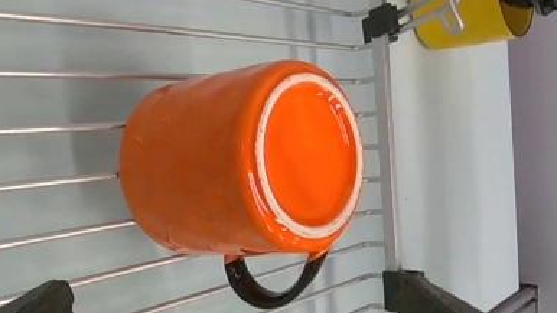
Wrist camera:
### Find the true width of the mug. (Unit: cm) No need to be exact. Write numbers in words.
Eleven centimetres.

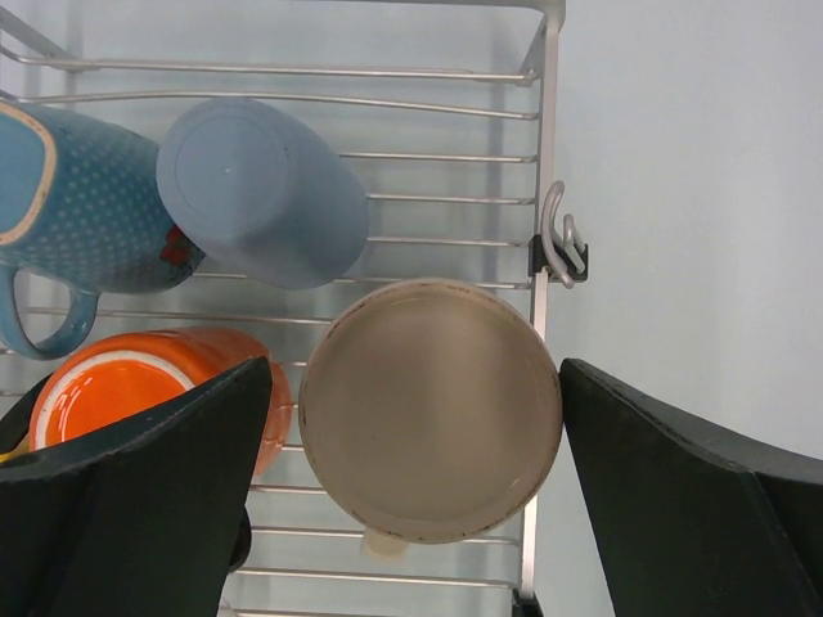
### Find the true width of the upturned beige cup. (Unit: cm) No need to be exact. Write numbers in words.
Seven centimetres.

